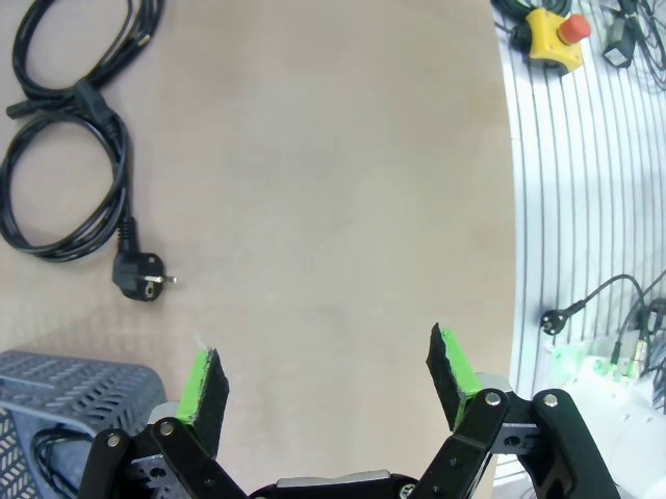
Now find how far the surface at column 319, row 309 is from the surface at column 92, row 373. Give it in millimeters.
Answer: ~194 mm
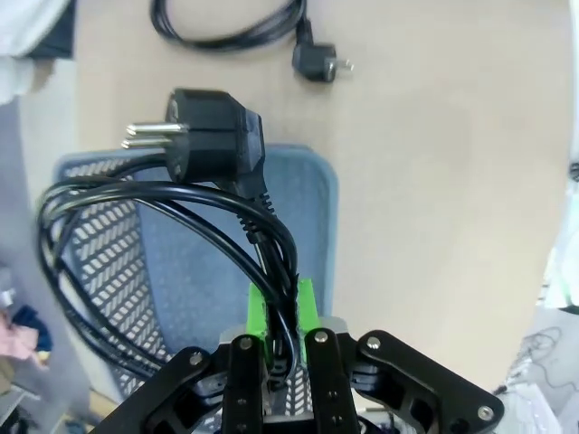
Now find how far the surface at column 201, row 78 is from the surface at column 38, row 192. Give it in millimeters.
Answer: ~1590 mm
